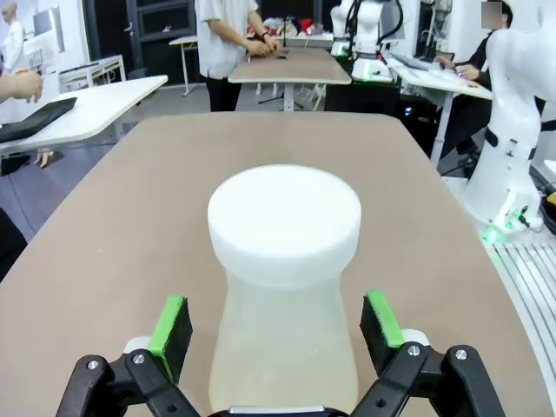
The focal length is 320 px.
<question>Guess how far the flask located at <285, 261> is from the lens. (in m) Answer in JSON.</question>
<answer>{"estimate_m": 0.09}</answer>
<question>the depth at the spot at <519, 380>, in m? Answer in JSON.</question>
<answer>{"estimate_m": 0.19}</answer>
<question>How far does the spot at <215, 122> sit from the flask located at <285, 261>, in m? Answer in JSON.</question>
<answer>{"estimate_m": 0.60}</answer>
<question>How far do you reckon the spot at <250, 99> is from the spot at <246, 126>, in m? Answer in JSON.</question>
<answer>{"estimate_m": 3.16}</answer>
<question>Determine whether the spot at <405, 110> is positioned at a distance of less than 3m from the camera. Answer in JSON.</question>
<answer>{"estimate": true}</answer>
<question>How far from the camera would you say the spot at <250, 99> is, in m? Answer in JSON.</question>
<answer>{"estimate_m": 3.54}</answer>
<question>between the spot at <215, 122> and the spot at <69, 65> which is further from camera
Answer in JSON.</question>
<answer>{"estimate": "spot at <69, 65>"}</answer>
